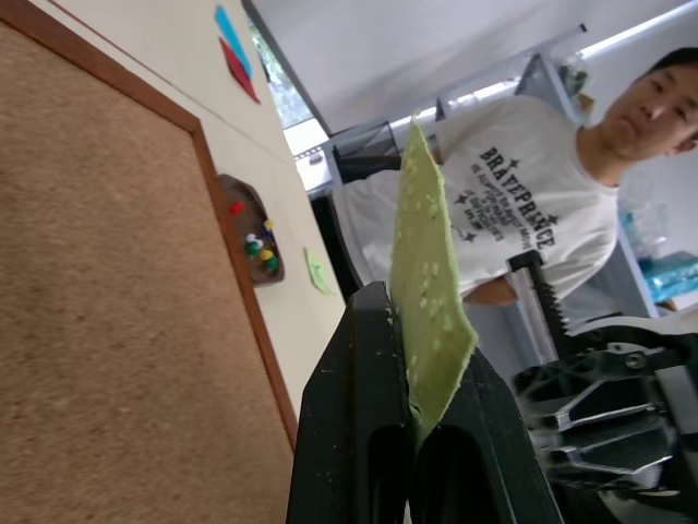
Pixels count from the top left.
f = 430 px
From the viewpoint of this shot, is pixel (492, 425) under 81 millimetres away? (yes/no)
Yes
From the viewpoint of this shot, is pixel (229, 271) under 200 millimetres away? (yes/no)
No
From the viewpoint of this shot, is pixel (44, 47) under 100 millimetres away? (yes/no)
No
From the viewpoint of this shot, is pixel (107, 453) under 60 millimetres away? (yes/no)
No
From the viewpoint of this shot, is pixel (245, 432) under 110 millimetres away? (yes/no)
No
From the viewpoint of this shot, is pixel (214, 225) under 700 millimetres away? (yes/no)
Yes
